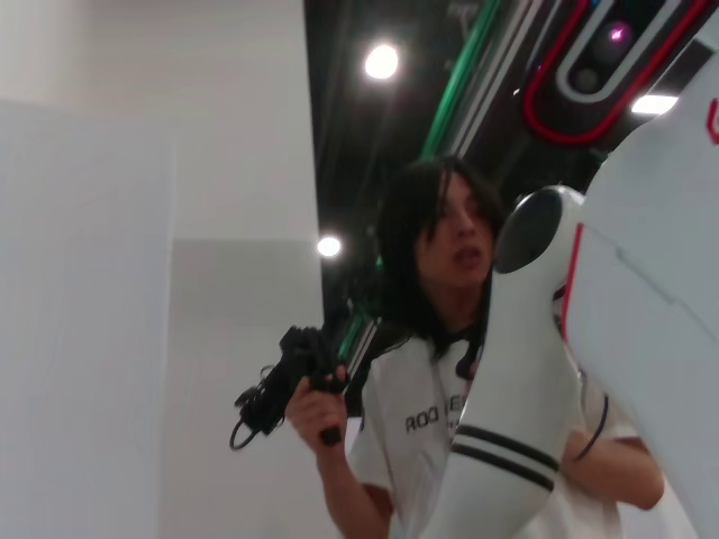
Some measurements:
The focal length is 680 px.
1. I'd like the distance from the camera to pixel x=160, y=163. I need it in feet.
3 ft
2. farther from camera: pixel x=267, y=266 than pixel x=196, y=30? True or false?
false
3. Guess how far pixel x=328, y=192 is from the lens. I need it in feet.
15 ft
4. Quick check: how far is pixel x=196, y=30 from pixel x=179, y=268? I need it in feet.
3 ft
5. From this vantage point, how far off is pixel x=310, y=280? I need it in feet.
7 ft
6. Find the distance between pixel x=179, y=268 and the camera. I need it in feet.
7 ft
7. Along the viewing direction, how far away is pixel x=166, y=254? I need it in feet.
3 ft
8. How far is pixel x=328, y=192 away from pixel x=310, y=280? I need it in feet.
9 ft
